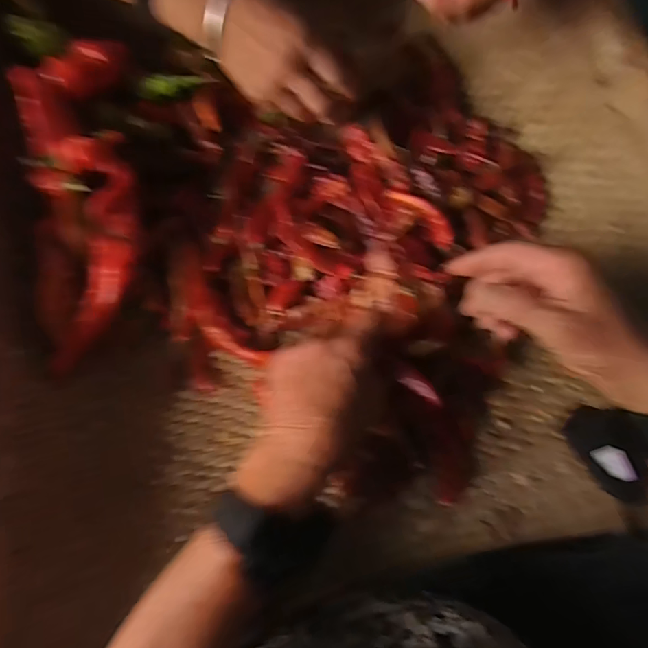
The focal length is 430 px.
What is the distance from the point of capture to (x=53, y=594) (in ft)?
0.90

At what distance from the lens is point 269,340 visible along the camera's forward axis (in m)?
0.38

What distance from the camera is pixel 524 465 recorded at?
34.3 centimetres

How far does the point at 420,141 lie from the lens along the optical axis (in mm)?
426

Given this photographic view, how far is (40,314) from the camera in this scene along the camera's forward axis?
317 millimetres

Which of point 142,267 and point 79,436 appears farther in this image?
point 142,267

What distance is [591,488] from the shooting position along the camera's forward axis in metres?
0.33

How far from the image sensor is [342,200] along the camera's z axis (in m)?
0.40

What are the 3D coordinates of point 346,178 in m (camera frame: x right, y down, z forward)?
(0.022, -0.139, 0.407)

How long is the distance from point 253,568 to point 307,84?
357 millimetres

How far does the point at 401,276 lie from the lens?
354 mm

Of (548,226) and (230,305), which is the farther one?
(548,226)

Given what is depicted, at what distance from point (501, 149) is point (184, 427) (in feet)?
1.33

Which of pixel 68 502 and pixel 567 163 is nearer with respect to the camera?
pixel 68 502

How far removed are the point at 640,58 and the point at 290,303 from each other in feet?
1.21

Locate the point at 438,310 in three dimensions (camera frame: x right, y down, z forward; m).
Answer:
(0.095, -0.011, 0.355)

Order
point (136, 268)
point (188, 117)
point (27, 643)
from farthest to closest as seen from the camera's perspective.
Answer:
point (188, 117) → point (136, 268) → point (27, 643)

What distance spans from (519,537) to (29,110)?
1.632ft

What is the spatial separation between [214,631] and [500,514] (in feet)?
0.72

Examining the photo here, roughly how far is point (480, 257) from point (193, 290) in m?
0.23

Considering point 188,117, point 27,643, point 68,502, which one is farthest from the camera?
point 188,117

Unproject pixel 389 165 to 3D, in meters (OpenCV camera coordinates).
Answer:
(0.063, -0.153, 0.411)

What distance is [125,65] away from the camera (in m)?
0.38
